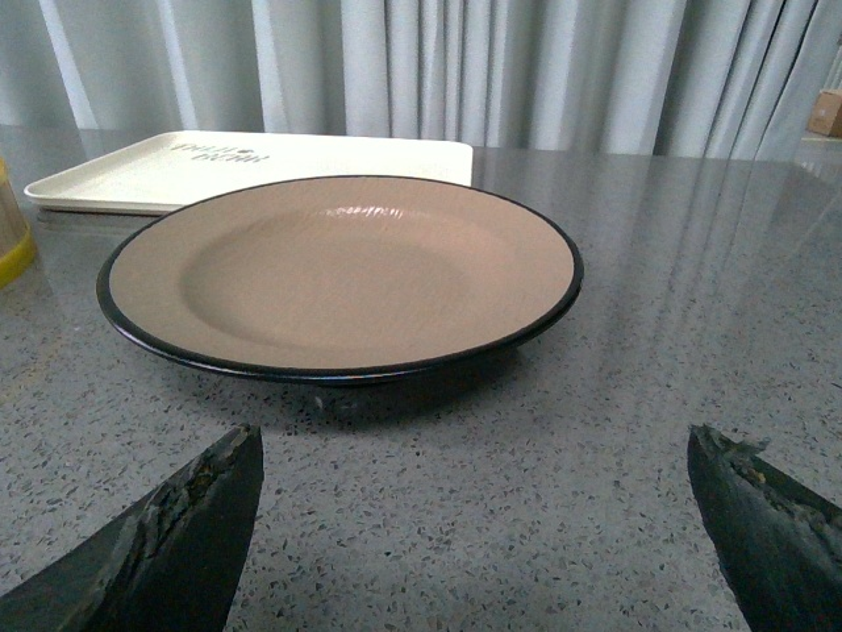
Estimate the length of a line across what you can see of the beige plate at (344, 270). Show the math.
Actual size ≈ 20.5 cm
Opposite edges: (98, 281), (582, 281)
Size in the image = 582 - 98 = 484 px
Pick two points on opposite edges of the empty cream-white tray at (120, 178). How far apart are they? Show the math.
Actual size ≈ 44.3 cm
Opposite edges: (26, 186), (469, 145)
Size in the image = √((469 - 26)² + (186 - 145)²) = 445 px
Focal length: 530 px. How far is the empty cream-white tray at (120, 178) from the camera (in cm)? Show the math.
Depth = focal length × actual size / size in the image = 530 × 44.3 / 445 = 52.8 cm
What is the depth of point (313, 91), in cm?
68.4
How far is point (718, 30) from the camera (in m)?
0.580
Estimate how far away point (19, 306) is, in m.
0.301
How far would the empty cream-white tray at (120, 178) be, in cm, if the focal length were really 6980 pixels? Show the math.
Depth = focal length × actual size / size in the image = 6980 × 44.3 / 445 = 694.9 cm
